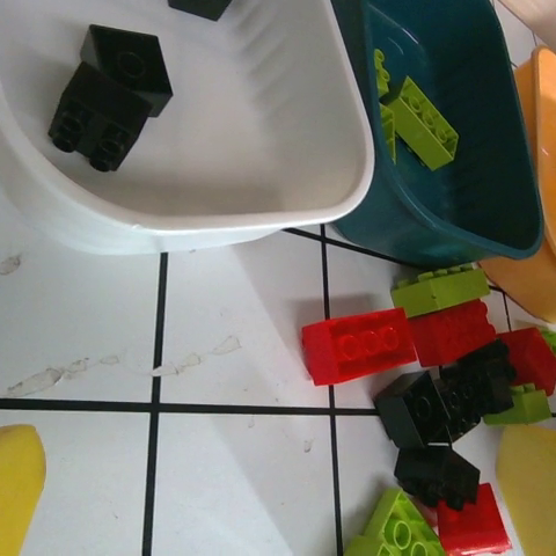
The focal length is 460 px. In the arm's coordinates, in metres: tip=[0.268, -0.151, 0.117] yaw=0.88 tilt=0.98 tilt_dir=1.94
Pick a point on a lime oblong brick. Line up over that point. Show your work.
Lime oblong brick: pixel (438, 290)
Going straight down, the gripper lands at: (103, 447)
Error right in the image ~ 0.179 m
Error up in the image ~ 0.090 m
Image right, in the arm's axes = (cos(yaw), sin(yaw)) = (cos(0.88), sin(0.88)) = (0.637, 0.771)
Image up, in the arm's axes = (-sin(yaw), cos(yaw)) = (-0.771, 0.637)
Move = error right * image right + error up * image up = 0.179 * (0.637, 0.771) + 0.090 * (-0.771, 0.637) = (0.045, 0.195) m
Target = tip + move = (0.268, -0.151) + (0.045, 0.195) = (0.313, 0.044) m
Length of the move = sqrt(0.045**2 + 0.195**2) = 0.200 m
Lined up before moving (within 0.02 m)? 0.200 >= 0.02, so no
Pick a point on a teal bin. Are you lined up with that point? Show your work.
Teal bin: pixel (474, 209)
Going straight down, the gripper lands at: (103, 447)
Error right in the image ~ 0.245 m
Error up in the image ~ 0.168 m
Image right, in the arm's axes = (cos(yaw), sin(yaw)) = (cos(0.88), sin(0.88)) = (0.637, 0.771)
Image up, in the arm's axes = (-sin(yaw), cos(yaw)) = (-0.771, 0.637)
Move = error right * image right + error up * image up = 0.245 * (0.637, 0.771) + 0.168 * (-0.771, 0.637) = (0.027, 0.296) m
Target = tip + move = (0.268, -0.151) + (0.027, 0.296) = (0.295, 0.145) m
Length of the move = sqrt(0.027**2 + 0.296**2) = 0.297 m
Lined up (within 0.02 m)? 0.297 >= 0.02, so no
